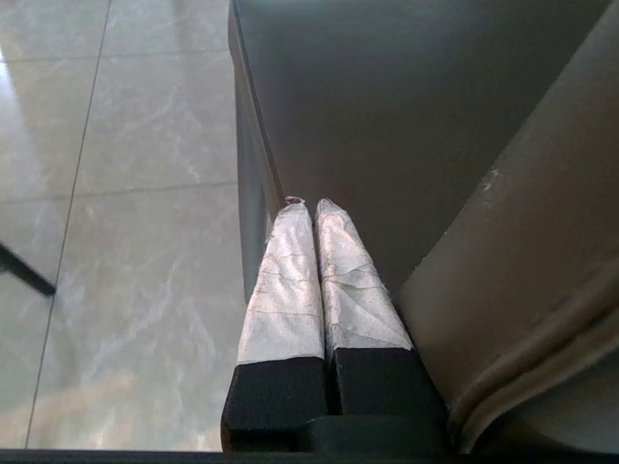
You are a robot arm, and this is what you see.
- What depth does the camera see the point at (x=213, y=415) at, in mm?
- roughly 688 millimeters
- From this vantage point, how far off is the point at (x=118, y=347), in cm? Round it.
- roughly 74 centimeters
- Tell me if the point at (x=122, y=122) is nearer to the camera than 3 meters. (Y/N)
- Y
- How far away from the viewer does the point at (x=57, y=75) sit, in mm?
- roughly 1220 millimeters
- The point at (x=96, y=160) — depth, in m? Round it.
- roughly 1.02 meters
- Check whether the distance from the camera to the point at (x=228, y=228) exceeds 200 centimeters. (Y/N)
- N
